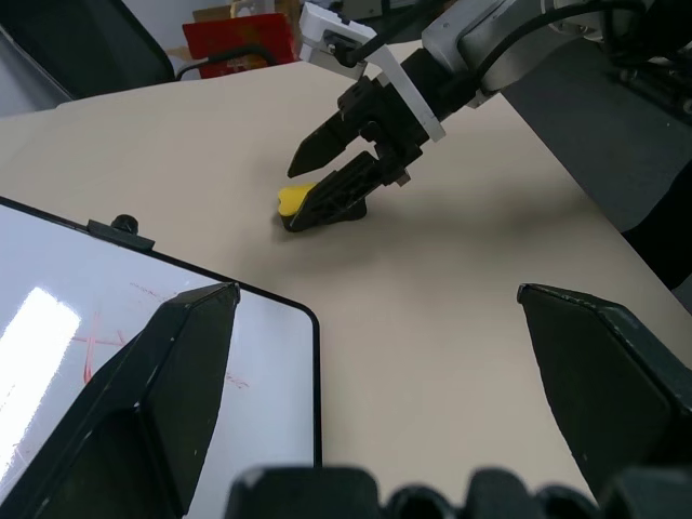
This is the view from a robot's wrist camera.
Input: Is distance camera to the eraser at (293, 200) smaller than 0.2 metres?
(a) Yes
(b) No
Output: b
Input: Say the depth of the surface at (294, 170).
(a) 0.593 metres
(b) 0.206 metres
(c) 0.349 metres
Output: c
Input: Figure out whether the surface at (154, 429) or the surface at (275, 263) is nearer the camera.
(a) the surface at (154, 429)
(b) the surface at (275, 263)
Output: a
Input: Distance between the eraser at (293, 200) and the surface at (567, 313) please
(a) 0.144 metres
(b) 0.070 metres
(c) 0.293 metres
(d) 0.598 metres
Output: c
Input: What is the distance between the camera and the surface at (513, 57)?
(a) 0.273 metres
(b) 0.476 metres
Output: a
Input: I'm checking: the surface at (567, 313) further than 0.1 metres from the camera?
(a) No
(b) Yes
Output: a
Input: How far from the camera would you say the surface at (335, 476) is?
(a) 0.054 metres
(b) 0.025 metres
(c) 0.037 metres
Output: a
